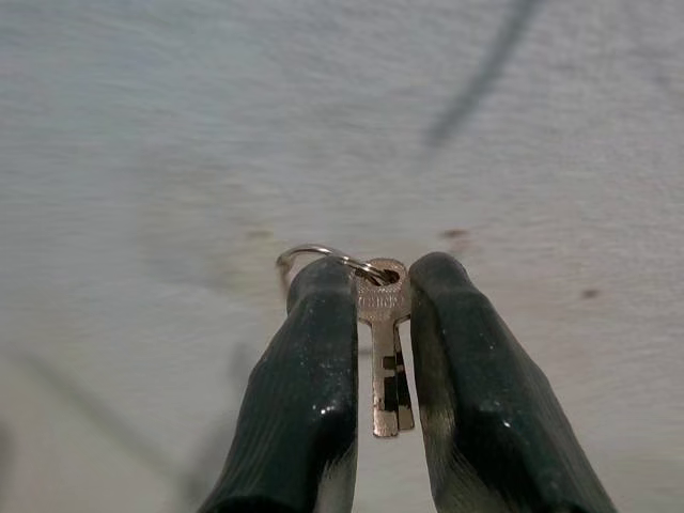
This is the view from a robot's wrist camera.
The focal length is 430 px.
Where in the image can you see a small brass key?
(385, 358)
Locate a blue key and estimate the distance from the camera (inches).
I can't spot any blue key.
